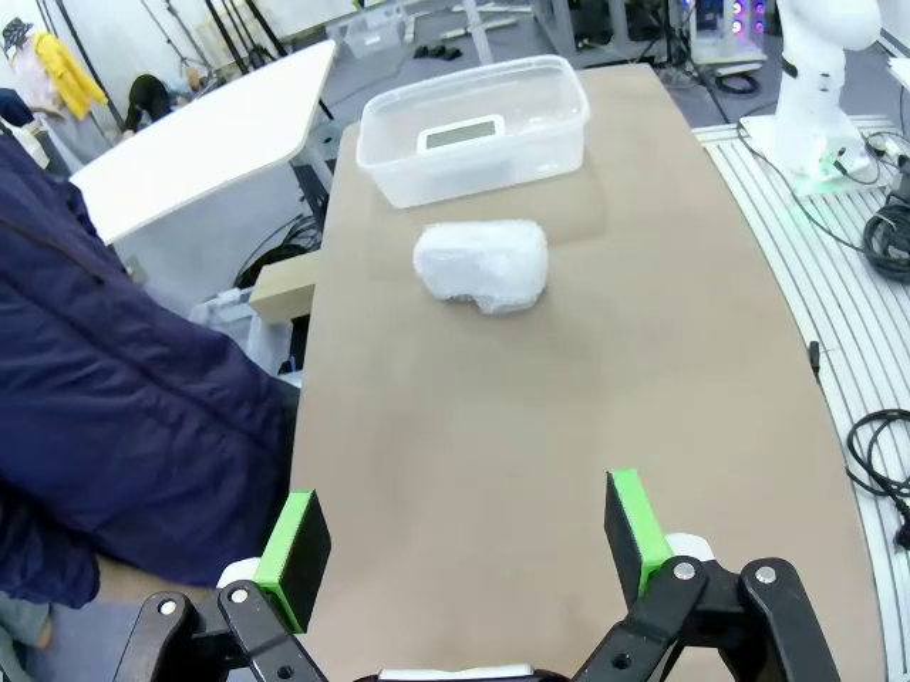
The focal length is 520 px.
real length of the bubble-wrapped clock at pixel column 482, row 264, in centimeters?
15.5 cm
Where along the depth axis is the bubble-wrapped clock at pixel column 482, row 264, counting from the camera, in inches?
22.1 in
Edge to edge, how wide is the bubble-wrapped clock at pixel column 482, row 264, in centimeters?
10.4 cm
